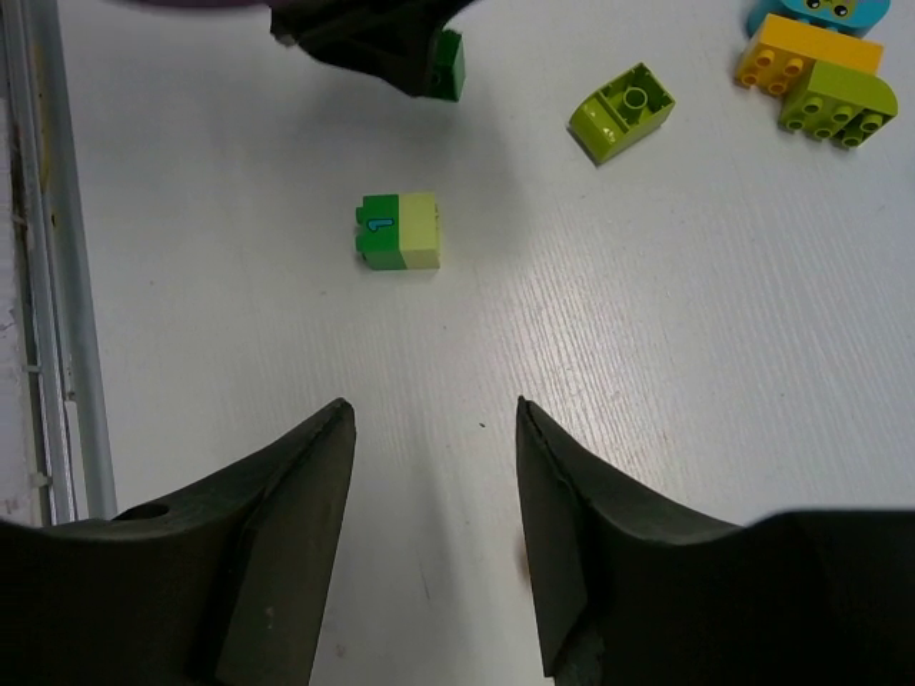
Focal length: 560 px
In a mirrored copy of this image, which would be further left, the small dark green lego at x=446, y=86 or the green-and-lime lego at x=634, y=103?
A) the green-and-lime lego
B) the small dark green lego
A)
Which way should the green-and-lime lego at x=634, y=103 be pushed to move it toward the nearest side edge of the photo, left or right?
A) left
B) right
B)
